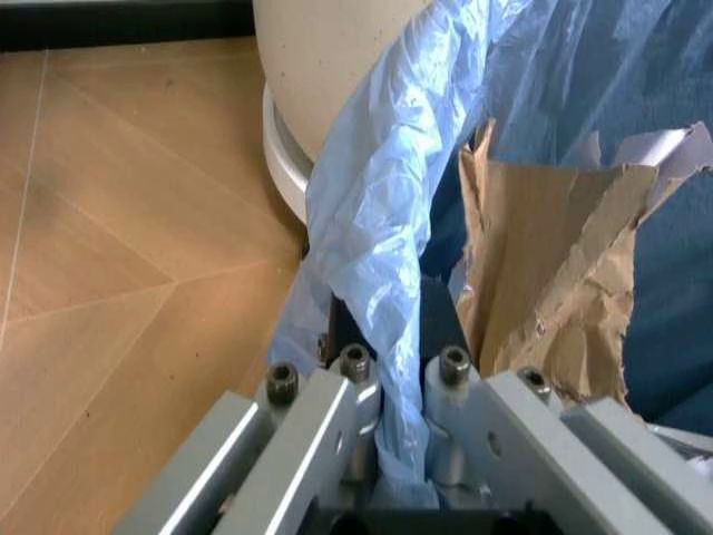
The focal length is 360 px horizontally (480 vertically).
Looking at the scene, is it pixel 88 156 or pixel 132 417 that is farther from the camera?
pixel 88 156

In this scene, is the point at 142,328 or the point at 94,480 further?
the point at 142,328

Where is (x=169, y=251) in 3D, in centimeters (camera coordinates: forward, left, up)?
(49.8, 25.5, 1.8)

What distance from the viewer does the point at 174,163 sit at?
56.9 centimetres

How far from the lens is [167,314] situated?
458mm

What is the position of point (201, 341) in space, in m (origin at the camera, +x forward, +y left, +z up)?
(0.452, 0.192, -0.069)

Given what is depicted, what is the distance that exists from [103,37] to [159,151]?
0.795 ft

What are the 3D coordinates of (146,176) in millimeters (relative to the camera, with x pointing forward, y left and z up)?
(548, 317, 105)

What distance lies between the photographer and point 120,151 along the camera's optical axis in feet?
1.84

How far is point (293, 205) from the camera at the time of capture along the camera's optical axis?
0.49 m

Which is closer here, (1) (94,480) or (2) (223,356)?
(1) (94,480)

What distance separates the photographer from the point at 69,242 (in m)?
0.48

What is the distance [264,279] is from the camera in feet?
1.66

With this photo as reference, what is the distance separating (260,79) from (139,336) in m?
0.43

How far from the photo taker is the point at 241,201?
22.02 inches

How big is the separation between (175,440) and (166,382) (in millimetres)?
54

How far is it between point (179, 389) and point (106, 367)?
87 mm

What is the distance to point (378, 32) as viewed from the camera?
291mm

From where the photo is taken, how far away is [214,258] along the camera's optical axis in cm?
50.7

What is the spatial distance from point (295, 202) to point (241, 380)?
0.603 ft

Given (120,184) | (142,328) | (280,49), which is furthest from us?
(120,184)

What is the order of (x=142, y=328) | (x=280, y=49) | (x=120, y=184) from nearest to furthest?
(x=280, y=49) < (x=142, y=328) < (x=120, y=184)

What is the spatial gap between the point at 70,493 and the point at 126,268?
20.8 cm
